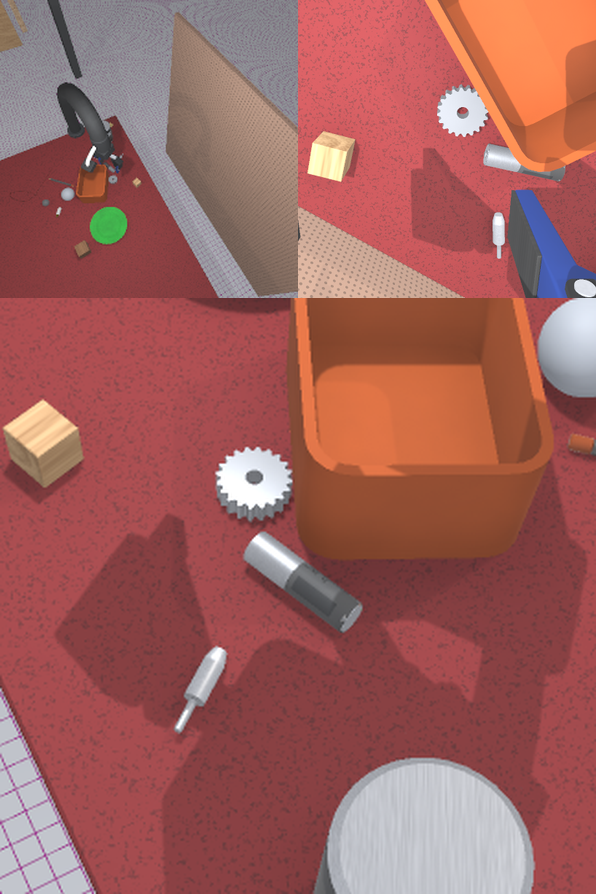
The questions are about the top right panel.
Determine if the end effector, advanced 0.094 m along its pointing direction, would still be short of the battery. Yes
Robot, how far are your fingertips from the plug (m)? No need to be exact. 0.22
What's the left-right and up-down distance between where the gripper is pointing and the bin (m)? No need to be exact. 0.11 to the right, 0.04 up
In which lateral direction, left or right, does the battery sit relative to the gripper? right
Give the distance from the end effector fingertips to the gear. I need it in m. No need to be exact. 0.17
Tell me the gap between the fingertips and the cube. I need it in m. No need to be exact. 0.18
tcp to the bin along the approach axis, how far
I need it in m. No need to be exact. 0.17
